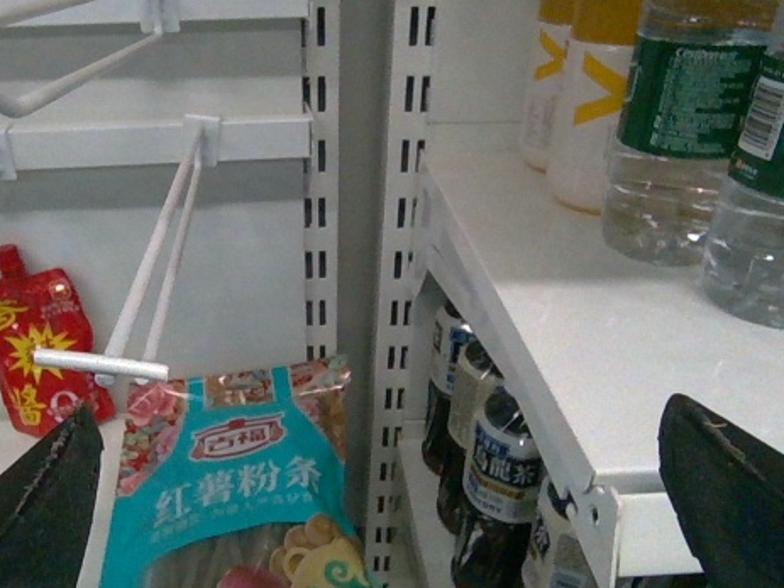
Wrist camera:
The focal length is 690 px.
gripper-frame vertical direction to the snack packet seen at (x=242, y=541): down
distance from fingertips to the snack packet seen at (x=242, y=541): 37.8 cm
